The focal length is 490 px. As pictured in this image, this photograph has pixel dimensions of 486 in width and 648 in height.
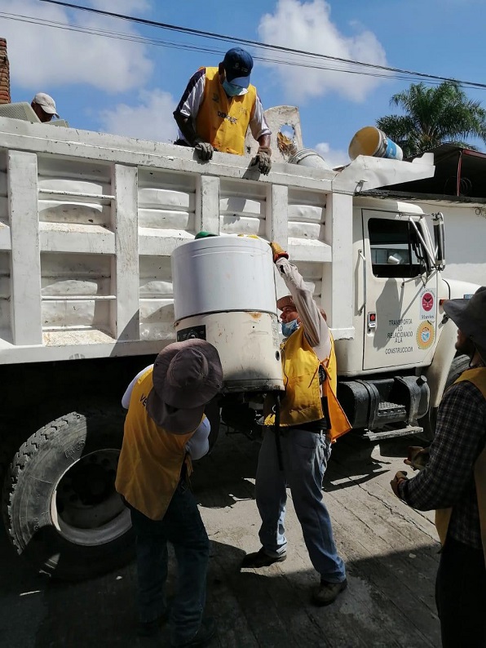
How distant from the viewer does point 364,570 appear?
117 inches

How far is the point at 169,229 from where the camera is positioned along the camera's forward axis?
3.03 m

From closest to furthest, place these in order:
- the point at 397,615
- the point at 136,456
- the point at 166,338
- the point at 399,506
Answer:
1. the point at 136,456
2. the point at 397,615
3. the point at 166,338
4. the point at 399,506

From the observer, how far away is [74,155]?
8.76 feet

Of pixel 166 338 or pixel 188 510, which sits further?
pixel 166 338

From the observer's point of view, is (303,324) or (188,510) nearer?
(188,510)

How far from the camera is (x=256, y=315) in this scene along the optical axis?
8.60ft

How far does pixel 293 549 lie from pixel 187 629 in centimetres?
113

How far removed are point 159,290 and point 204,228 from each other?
1.58 feet

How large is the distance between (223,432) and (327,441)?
252 cm

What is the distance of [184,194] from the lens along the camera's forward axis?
120 inches

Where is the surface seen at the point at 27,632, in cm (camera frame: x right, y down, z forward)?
(-109, 156, 246)

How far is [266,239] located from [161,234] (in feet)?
2.45

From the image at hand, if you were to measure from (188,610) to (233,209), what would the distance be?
229cm

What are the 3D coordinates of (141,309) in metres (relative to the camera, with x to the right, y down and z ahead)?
(-0.62, -0.09, 2.99)

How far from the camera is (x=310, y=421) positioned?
8.66ft

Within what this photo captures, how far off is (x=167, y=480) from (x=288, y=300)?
1.39 m

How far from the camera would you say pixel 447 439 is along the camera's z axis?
163 centimetres

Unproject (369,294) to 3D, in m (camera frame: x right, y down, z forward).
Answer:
(1.06, -0.25, 4.05)

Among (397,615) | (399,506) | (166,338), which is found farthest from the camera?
(399,506)

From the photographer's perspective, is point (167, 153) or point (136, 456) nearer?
point (136, 456)

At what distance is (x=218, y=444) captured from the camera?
16.6ft

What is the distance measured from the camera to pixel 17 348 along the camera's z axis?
260 cm
